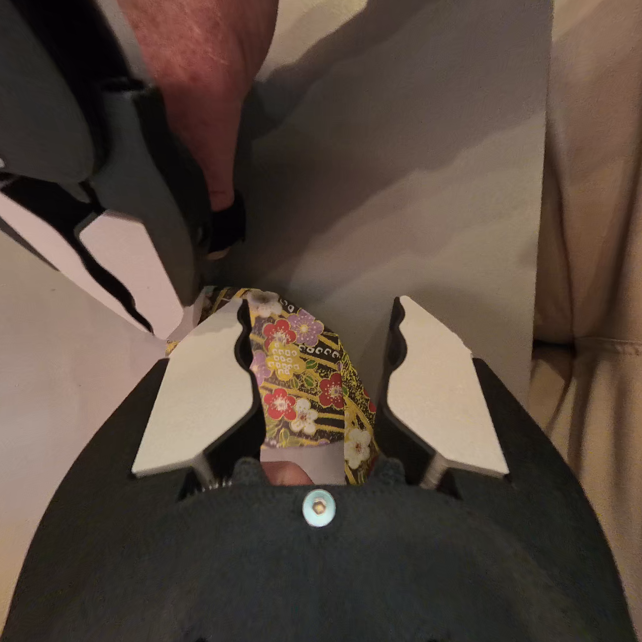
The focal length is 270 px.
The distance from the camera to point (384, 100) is 0.136 metres.
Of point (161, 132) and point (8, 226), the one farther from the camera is point (8, 226).
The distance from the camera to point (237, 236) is 0.123 metres.
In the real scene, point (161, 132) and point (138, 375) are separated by 0.154 metres, point to point.
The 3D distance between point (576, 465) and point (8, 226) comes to 0.309 metres.
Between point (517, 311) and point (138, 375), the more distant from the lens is point (138, 375).
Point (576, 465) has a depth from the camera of 0.169 metres.
